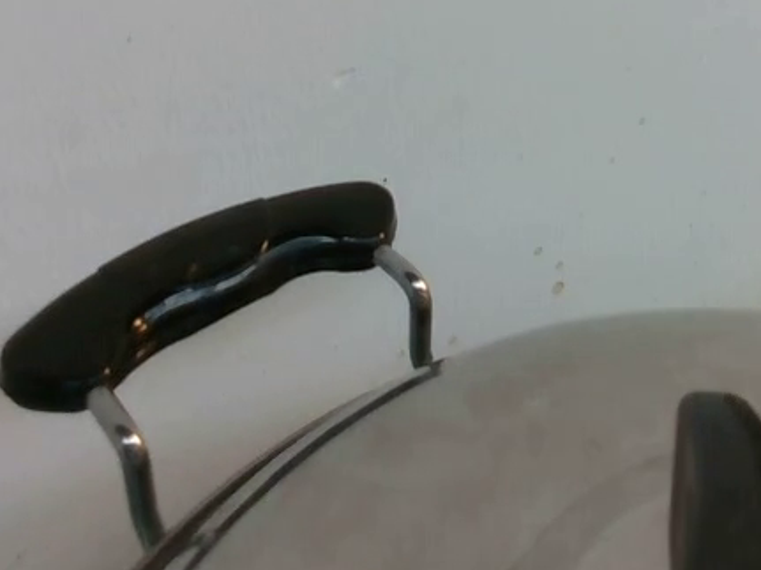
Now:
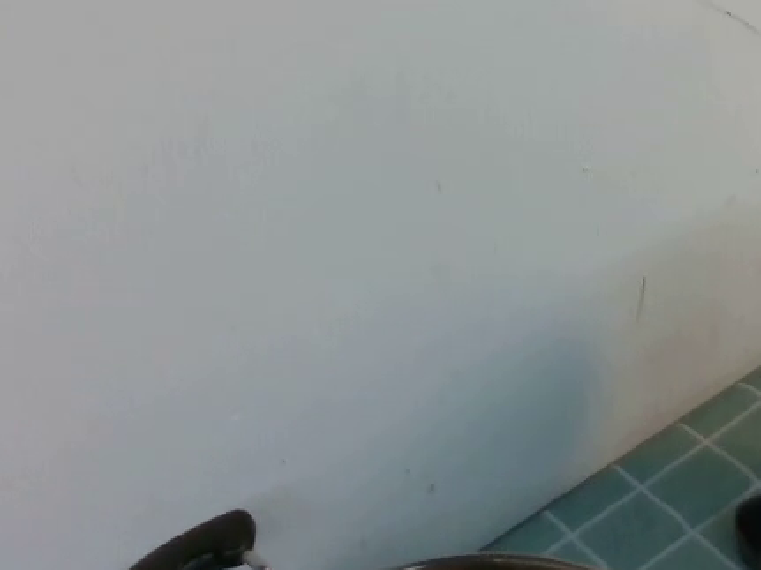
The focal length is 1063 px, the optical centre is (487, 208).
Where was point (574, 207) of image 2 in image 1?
out of view
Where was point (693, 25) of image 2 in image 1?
out of view
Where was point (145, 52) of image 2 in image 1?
out of view
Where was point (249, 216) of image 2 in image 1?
out of view
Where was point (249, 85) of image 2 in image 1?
out of view
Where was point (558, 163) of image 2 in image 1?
out of view
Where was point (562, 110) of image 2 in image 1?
out of view
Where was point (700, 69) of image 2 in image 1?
out of view
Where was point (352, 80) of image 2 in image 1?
out of view
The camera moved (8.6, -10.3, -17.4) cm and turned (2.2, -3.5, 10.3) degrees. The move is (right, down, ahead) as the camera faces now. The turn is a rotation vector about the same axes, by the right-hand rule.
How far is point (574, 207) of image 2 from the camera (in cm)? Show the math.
Same point in image 1: out of view, so can't triangulate
Depth ≈ 52.2 cm
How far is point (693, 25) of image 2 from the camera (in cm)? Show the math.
Same point in image 1: out of view, so can't triangulate
Depth ≈ 51.5 cm
